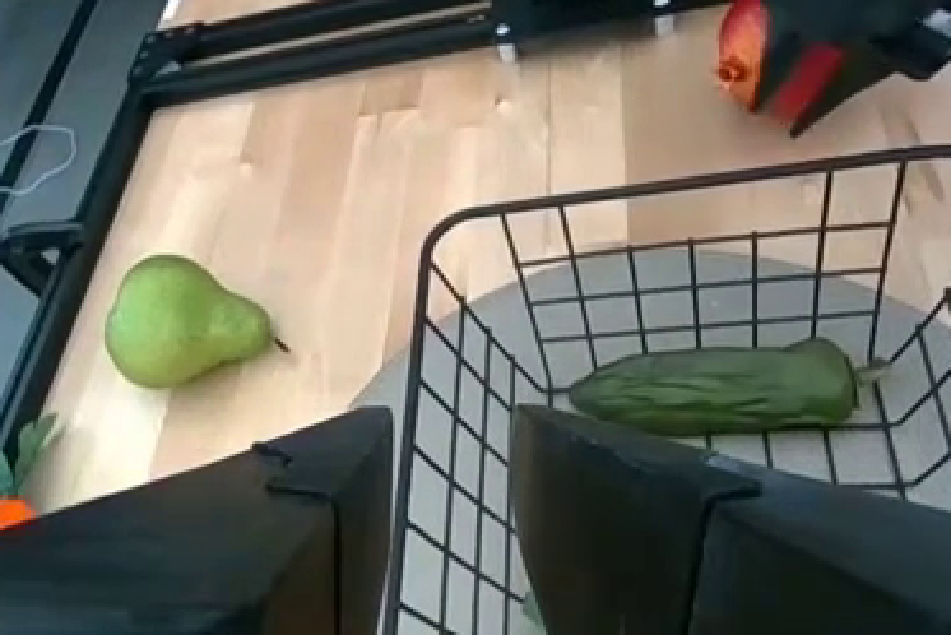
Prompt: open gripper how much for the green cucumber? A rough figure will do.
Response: around 4 cm

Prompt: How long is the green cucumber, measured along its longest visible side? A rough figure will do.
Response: around 14 cm

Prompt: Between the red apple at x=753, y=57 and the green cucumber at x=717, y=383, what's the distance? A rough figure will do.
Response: around 17 cm

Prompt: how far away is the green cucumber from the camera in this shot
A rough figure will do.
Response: around 39 cm

